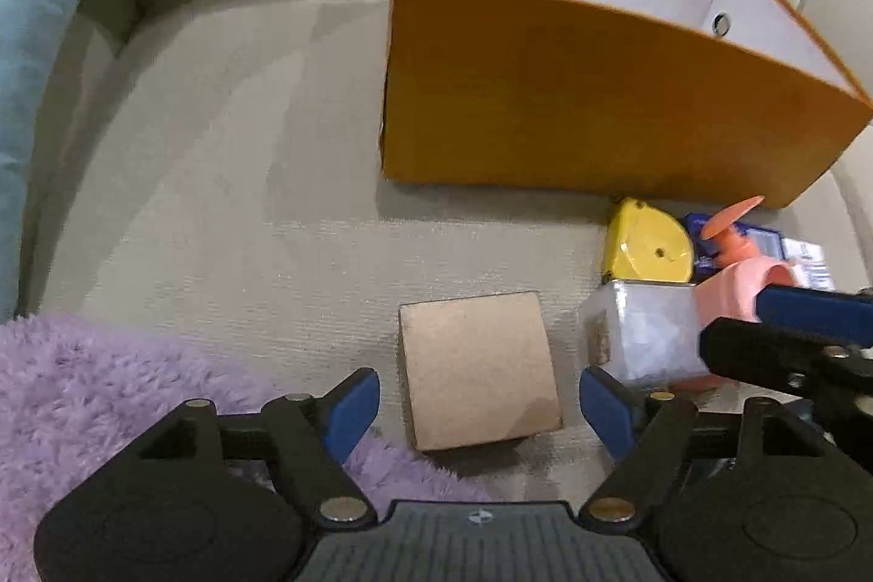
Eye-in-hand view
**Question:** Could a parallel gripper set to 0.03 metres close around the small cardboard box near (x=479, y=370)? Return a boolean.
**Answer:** False

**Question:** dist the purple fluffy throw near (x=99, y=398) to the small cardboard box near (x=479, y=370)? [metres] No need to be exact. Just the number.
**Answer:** 0.20

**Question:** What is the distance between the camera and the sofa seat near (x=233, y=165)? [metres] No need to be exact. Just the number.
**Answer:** 0.24

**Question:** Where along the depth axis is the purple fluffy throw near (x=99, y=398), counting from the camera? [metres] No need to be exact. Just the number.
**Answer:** 0.17

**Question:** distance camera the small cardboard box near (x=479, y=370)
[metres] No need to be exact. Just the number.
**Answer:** 0.17

